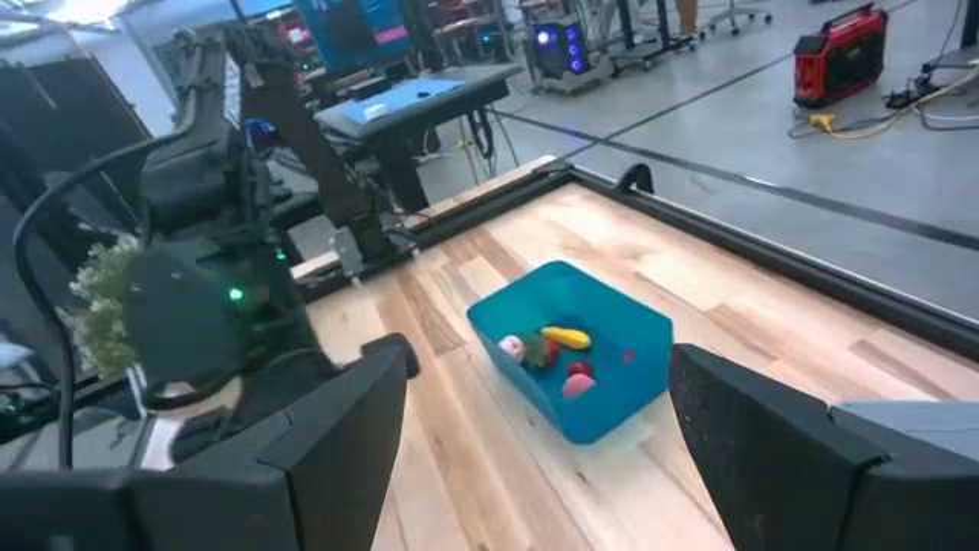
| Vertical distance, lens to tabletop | 35.1 centimeters |
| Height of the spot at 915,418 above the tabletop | 1.5 centimeters |
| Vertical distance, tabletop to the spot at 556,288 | 3.7 centimeters |
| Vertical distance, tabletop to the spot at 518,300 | 4.6 centimeters |
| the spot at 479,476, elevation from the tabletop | 0.0 centimeters |
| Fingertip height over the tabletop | 27.8 centimeters |
